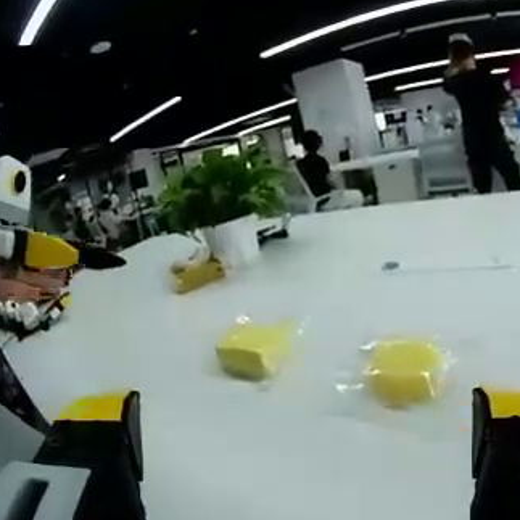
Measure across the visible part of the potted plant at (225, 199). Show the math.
True span ≈ 28.2 cm
Edge pixels: (203, 235), (259, 148)
Span in the image = √((259 - 203)² + (235 - 148)²) = 103 px
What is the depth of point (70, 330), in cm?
72.4
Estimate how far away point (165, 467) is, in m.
0.278
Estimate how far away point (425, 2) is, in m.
3.057
